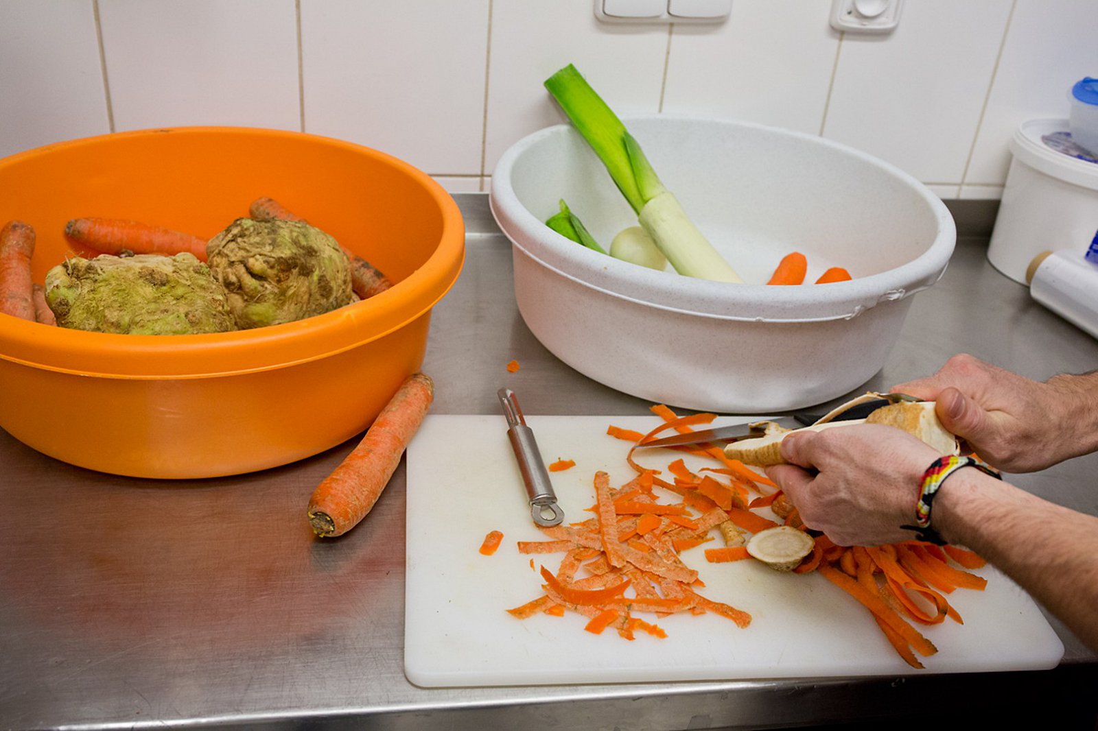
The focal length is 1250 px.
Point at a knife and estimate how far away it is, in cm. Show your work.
Pixel: (779, 420)
Edge pixels: (637, 445), (909, 398)
Span in the image = √((909 − 637)² + (445 − 398)²) = 276 px
Actual span ≈ 22.4 cm
Distance from the camera = focal length × actual span / span in the image = 1250 × 22.4 / 276 = 101.4 cm
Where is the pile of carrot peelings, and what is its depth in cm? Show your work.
Pixel: (725, 511)
Edge pixels: (521, 544), (985, 583)
Span in the image = √((985 − 521)² + (583 − 544)²) = 466 px
Actual span ≈ 34.5 cm
Distance from the camera = focal length × actual span / span in the image = 1250 × 34.5 / 466 = 92.5 cm
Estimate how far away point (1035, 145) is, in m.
1.318
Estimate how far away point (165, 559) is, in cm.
90.3
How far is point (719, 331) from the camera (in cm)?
101.2
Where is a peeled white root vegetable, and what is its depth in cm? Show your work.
Pixel: (883, 415)
Edge pixels: (725, 448), (940, 422)
Span in the image = √((940 − 725)² + (448 − 422)²) = 217 px
Actual span ≈ 15.6 cm
Distance from the camera = focal length × actual span / span in the image = 1250 × 15.6 / 217 = 89.9 cm
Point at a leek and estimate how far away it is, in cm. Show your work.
Pixel: (637, 180)
Edge pixels: (556, 73), (722, 281)
Span in the image = √((722 − 556)² + (281 − 73)²) = 266 px
Actual span ≈ 25.9 cm
Distance from the camera = focal length × actual span / span in the image = 1250 × 25.9 / 266 = 121.7 cm
